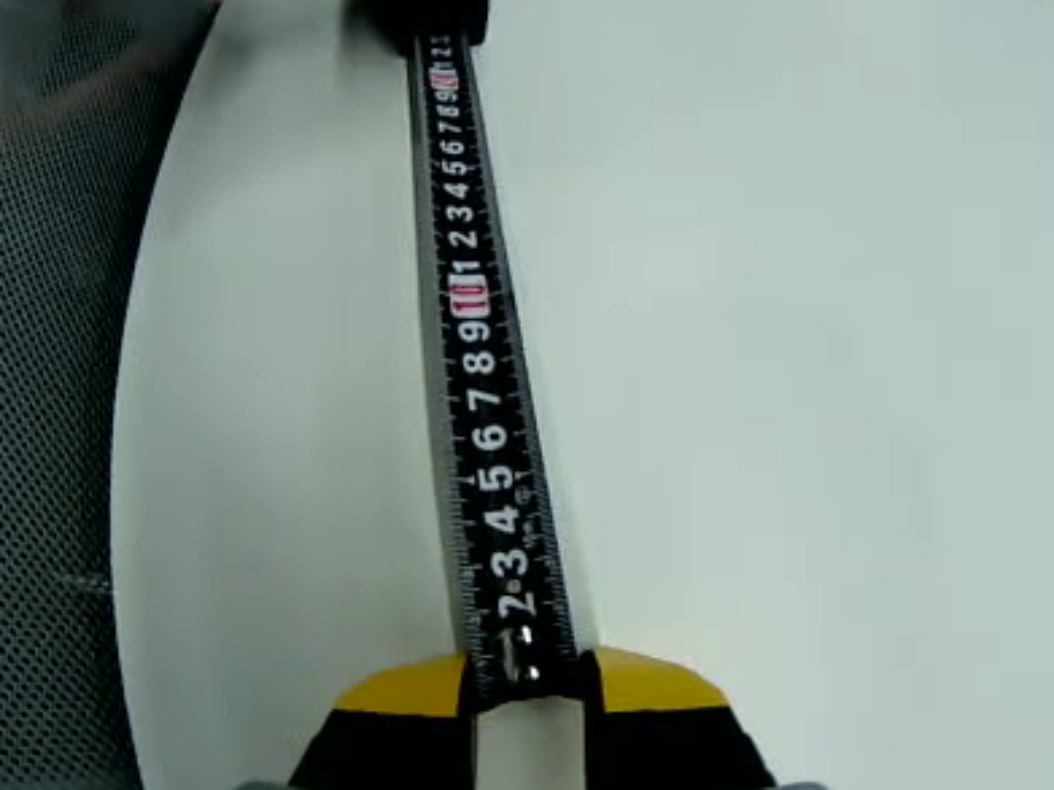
Side to side, the width of the black tape measure near (500, 521) is about 2.3 cm.
